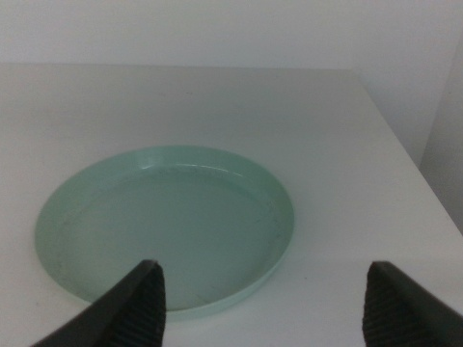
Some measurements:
**i need the depth for the mint bowl at pixel (163, 226)
Answer in a sentence.**
The z-distance from the camera to the mint bowl at pixel (163, 226) is 33.8 centimeters.

**how much left or right till im lined up with the mint bowl at pixel (163, 226)
Answer in a sentence.**
I need to move sideways to line up with the mint bowl at pixel (163, 226), and the move is 6.9 centimeters to the left.

